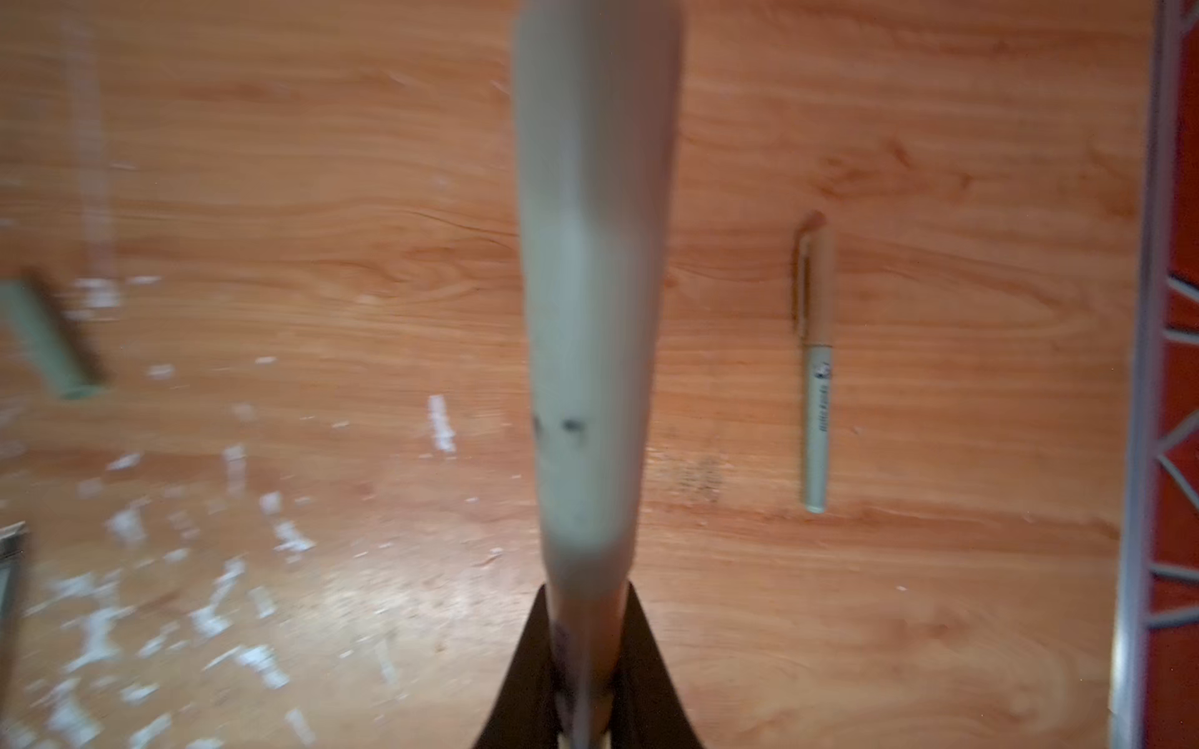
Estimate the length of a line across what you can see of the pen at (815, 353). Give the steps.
True size ~ 14.7 cm
Opposite edges: (815, 214), (815, 512)
Size in the image = 512 - 214 = 298 px
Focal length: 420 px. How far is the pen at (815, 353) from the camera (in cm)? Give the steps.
Distance from the camera = focal length * true size / size in the image = 420 * 14.7 / 298 = 20.7 cm
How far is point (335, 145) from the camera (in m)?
0.211
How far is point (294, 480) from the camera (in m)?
0.212
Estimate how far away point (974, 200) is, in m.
0.227
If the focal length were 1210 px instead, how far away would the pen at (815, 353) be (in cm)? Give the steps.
Distance from the camera = focal length * true size / size in the image = 1210 * 14.7 / 298 = 59.7 cm
